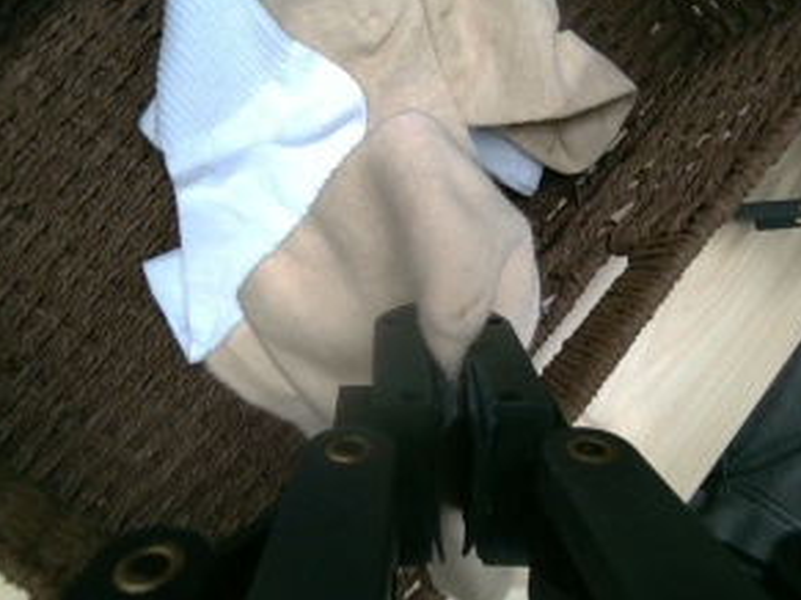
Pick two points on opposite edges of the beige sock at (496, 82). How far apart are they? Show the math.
Real span ≈ 5.3 cm
Endpoints: (461, 113), (557, 30)
Span in pixels = √((557 - 461)² + (113 - 30)²) = 127 px
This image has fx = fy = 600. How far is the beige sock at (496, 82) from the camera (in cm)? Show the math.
Distance = focal length · real span / span in pixels = 600 · 5.3 / 127 = 25.0 cm
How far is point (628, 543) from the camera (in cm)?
5.7
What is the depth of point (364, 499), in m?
0.063
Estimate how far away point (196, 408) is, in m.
0.266
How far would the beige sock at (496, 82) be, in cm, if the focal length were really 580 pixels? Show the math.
Distance = focal length · real span / span in pixels = 580 · 5.3 / 127 = 24.2 cm
